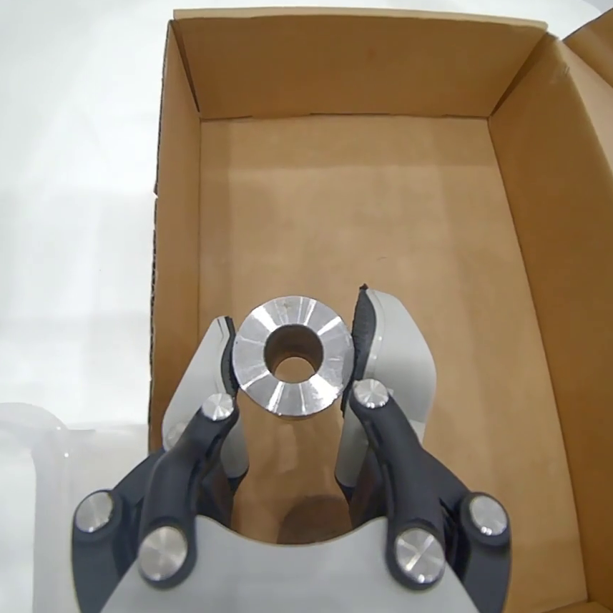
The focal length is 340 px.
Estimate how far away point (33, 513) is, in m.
0.165
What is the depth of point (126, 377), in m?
0.184
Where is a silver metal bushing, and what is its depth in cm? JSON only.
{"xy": [285, 328], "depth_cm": 11.2}
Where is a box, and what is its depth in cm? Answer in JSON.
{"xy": [542, 194], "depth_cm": 18.7}
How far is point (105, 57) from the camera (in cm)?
23.5
